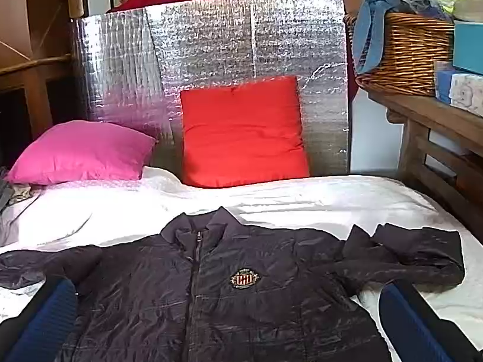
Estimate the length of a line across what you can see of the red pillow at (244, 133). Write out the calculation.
Physical span ≈ 41.1 cm
Endpoints: (183, 142), (301, 125)
Span in pixels = sqrt((301 - 183)^2 + (142 - 125)^2) = 119 px
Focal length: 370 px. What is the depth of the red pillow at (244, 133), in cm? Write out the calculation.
Distance = focal length * physical span / span in pixels = 370 * 41.1 / 119 = 127.8 cm
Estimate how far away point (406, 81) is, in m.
0.876
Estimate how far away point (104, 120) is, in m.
1.380
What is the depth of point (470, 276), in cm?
55.2
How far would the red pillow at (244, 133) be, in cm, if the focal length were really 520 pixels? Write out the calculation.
Distance = focal length * physical span / span in pixels = 520 * 41.1 / 119 = 179.6 cm
